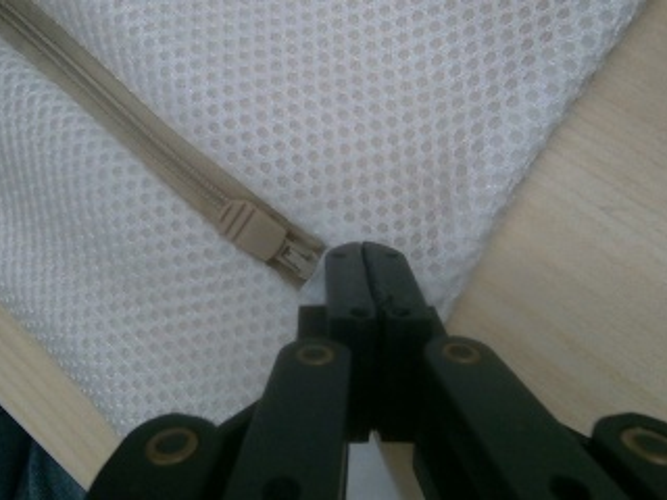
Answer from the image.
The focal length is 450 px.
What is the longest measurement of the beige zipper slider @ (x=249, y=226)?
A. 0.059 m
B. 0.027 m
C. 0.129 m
B. 0.027 m
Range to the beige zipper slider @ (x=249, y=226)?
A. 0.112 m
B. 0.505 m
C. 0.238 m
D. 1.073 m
A. 0.112 m
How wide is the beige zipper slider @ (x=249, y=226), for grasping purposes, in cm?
1.0 cm
